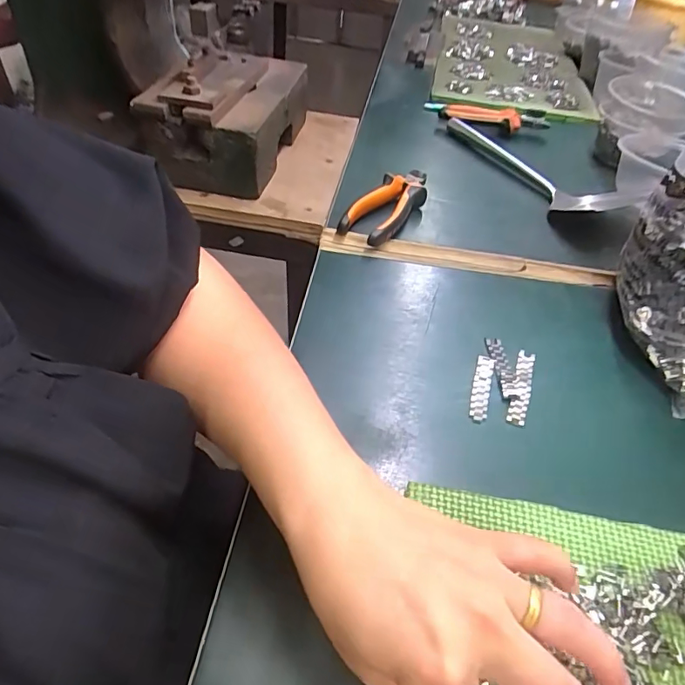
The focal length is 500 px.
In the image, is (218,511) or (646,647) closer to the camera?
(646,647)

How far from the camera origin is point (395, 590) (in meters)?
0.20

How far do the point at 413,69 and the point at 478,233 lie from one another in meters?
0.60

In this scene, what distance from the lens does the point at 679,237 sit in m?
0.38

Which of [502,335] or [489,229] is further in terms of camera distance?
[489,229]

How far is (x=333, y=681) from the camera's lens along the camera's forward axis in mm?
257

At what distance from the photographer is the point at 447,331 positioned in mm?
428

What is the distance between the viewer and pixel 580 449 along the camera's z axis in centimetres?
36.7

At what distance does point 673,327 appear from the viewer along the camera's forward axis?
1.277 feet

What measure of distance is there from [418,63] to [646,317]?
78.6 cm

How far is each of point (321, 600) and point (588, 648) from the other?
0.352 ft

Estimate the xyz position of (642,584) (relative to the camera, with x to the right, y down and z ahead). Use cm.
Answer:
(16.9, 13.6, 28.0)

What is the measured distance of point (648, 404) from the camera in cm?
39.7

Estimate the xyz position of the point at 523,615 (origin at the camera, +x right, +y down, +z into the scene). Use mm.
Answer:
(72, 109, 198)

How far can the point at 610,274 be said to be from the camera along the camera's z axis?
50.5 cm

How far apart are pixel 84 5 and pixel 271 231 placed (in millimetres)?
293

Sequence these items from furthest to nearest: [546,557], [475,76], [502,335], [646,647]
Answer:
1. [475,76]
2. [502,335]
3. [646,647]
4. [546,557]

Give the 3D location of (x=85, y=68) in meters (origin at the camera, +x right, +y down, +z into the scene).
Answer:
(-0.289, -0.309, 0.562)

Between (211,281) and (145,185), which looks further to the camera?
(211,281)

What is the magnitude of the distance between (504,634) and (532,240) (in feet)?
1.48

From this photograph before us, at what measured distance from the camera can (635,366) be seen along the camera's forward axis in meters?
0.42

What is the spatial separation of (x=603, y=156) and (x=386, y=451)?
611mm

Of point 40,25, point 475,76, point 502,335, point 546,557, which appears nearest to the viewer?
point 546,557
